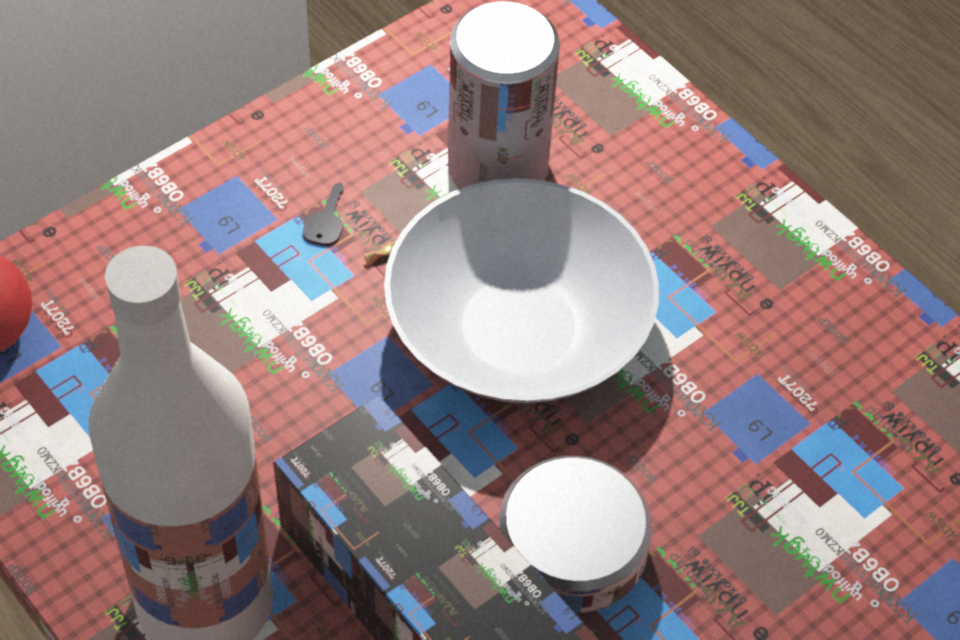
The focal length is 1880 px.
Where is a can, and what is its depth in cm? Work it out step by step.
Location: (501, 94)
Endpoints: (449, 94), (554, 97)
Apparent size = √((554 − 449)² + (97 − 94)²) = 105 px
Actual size ≈ 6.4 cm
Distance = focal length × actual size / apparent size = 1880 × 6.4 / 105 = 114.6 cm
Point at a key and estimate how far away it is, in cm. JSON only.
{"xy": [325, 221], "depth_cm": 119.4}
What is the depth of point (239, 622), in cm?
100.2
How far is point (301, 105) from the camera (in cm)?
125.4
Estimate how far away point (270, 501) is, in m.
1.079
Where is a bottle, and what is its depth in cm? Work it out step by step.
Location: (178, 467)
Endpoints: (95, 456), (252, 435)
Apparent size = √((252 − 95)² + (456 − 435)²) = 158 px
Actual size ≈ 7.3 cm
Distance = focal length × actual size / apparent size = 1880 × 7.3 / 158 = 86.9 cm
